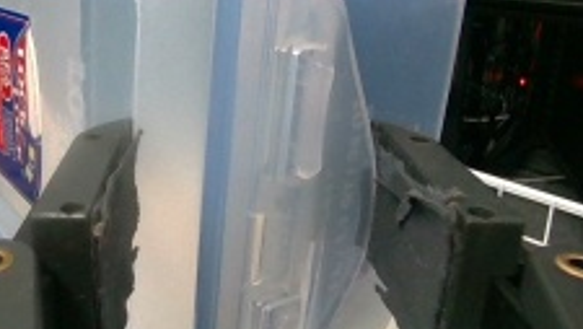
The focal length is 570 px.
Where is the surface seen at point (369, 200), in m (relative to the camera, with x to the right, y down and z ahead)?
(0.014, 0.007, 0.112)

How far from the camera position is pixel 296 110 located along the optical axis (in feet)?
0.284

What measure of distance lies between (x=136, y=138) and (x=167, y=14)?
2.7 cm

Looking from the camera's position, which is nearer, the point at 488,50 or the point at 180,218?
the point at 180,218

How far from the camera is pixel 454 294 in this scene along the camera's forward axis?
3.12 inches

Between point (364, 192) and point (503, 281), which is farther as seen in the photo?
point (364, 192)

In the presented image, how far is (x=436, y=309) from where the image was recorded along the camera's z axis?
82 millimetres

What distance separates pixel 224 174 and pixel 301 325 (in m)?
0.035

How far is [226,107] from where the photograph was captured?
0.082 m

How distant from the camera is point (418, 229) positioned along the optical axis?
0.087m

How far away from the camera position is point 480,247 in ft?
0.254

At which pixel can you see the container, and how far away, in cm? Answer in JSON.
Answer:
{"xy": [164, 27], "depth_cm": 9.3}

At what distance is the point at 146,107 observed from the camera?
0.344 feet

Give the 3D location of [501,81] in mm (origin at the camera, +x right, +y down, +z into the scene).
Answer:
(710, -289, 2081)

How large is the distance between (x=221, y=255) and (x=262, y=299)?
12 millimetres

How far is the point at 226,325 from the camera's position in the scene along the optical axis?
9.2 cm
